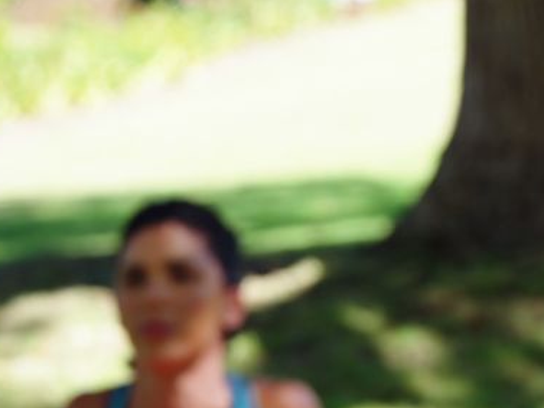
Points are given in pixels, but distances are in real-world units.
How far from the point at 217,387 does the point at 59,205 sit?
11.0 m

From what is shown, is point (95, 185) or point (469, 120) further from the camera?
point (95, 185)

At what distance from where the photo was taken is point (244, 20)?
27362 mm

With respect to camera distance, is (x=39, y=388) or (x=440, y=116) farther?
(x=440, y=116)

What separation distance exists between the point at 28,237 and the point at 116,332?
191 inches

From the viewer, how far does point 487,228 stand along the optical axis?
8249 millimetres

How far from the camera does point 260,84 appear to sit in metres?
22.2

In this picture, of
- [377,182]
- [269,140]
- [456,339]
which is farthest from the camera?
[269,140]

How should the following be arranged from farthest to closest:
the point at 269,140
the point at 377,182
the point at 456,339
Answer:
1. the point at 269,140
2. the point at 377,182
3. the point at 456,339

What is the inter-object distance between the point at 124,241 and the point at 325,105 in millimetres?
15547

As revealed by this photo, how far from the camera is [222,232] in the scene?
168 inches

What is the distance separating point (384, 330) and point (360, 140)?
9.30 m

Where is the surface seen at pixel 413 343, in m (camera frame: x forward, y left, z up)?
(7.78, -0.65, -0.65)

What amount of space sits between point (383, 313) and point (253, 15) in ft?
65.7

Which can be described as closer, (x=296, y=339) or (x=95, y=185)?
(x=296, y=339)

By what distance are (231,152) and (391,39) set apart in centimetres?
813

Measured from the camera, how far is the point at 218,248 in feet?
13.9

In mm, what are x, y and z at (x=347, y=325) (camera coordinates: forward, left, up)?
(7956, -353, -571)

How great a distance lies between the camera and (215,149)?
17.7 m

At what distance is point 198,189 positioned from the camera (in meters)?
15.1

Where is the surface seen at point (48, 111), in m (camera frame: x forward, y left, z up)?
(21.21, 2.74, 1.13)

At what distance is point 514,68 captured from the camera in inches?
318

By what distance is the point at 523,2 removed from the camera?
8011 millimetres
